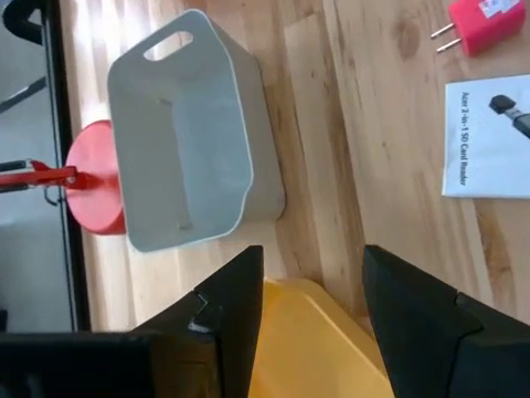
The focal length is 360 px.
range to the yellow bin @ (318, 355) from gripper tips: 25 centimeters
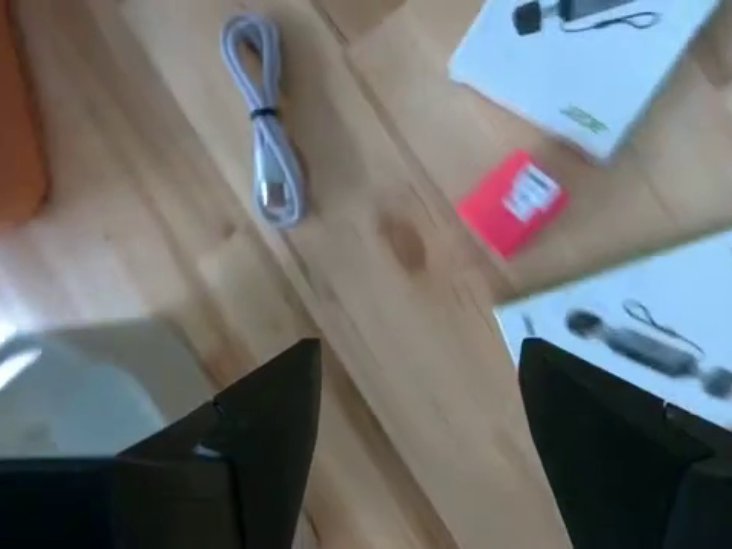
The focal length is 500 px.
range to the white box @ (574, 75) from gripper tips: 17 centimeters
